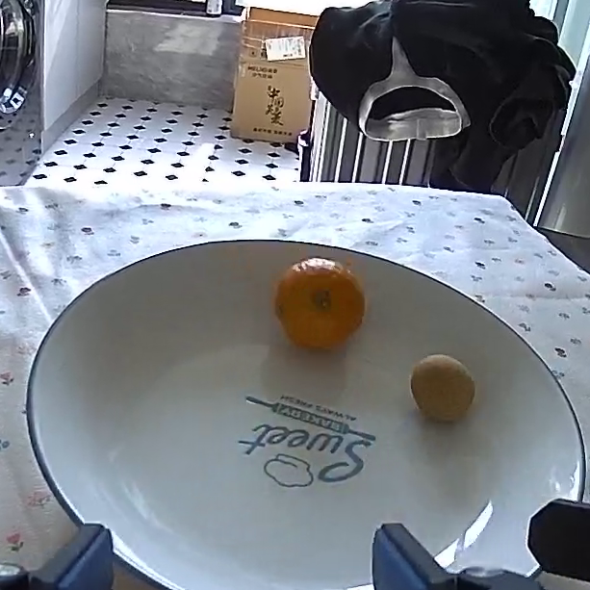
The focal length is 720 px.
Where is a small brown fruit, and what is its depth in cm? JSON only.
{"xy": [443, 387], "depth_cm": 29.2}
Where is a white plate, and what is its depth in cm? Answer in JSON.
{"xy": [159, 498], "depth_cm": 25.2}
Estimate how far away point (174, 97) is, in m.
2.699
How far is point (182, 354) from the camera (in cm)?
30.5
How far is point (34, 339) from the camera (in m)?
0.321
